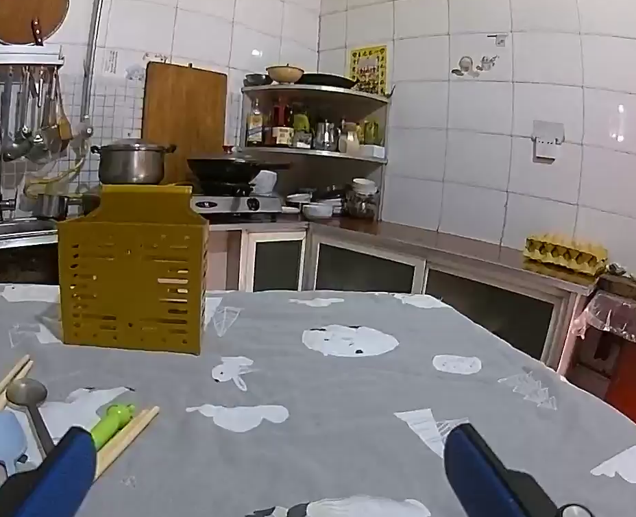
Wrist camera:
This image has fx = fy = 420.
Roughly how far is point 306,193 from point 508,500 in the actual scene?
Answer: Looks like 225.9 cm.
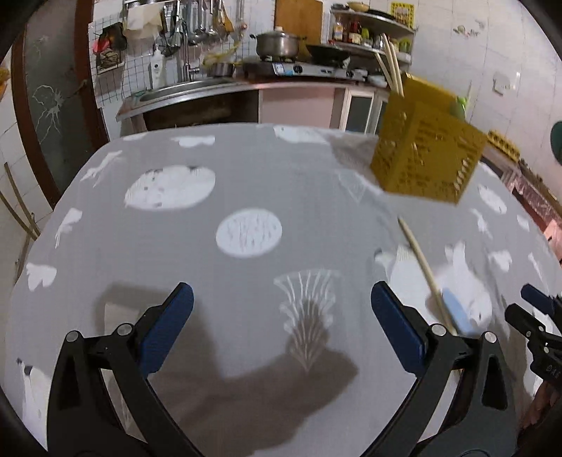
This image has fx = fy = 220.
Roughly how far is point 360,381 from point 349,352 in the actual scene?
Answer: Looks like 2.4 cm.
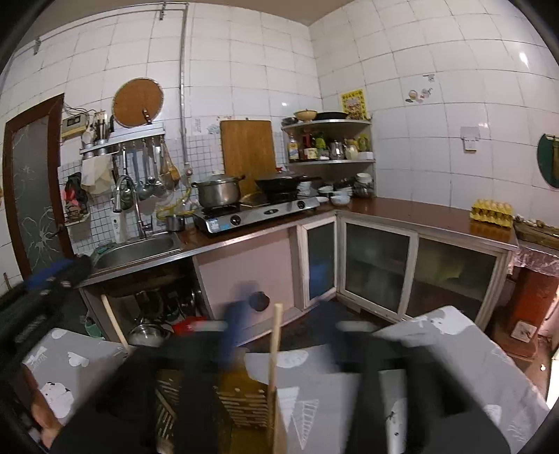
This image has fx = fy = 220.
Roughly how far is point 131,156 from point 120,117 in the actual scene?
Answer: Looks like 30.2 cm.
